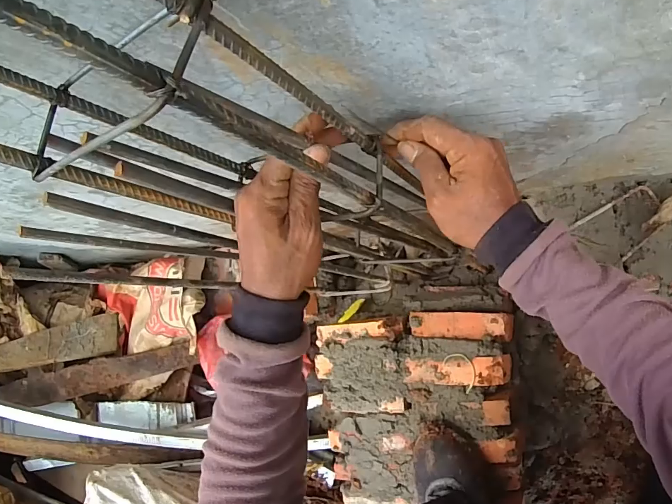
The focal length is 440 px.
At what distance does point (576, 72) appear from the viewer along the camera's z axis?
0.861 feet

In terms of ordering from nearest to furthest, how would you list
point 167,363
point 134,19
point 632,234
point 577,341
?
point 134,19, point 577,341, point 632,234, point 167,363

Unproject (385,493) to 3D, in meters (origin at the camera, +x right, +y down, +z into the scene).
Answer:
(0.067, 0.416, 0.667)

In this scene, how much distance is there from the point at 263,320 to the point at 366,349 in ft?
1.393

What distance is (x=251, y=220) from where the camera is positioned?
29.0cm

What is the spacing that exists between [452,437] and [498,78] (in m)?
0.513

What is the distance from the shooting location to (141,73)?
0.150 meters

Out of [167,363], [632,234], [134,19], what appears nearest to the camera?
[134,19]

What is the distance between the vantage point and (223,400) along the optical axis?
311mm

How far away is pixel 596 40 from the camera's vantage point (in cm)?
22.1

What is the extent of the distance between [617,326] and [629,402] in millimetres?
59

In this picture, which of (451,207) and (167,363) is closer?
(451,207)

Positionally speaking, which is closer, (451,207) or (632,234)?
(451,207)

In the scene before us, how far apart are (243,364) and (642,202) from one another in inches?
22.46

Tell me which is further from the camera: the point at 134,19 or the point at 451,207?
the point at 451,207

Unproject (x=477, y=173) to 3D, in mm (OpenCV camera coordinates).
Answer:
(99, -56, 293)

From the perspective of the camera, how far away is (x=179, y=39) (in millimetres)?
239

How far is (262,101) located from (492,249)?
0.211m

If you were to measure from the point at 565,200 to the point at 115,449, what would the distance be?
972mm

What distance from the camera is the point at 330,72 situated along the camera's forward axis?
0.946 ft

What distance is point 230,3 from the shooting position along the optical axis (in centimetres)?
20.7

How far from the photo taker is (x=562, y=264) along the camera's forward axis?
0.275 meters

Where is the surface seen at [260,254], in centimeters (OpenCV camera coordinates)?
(-5.1, 0.1, 29.2)
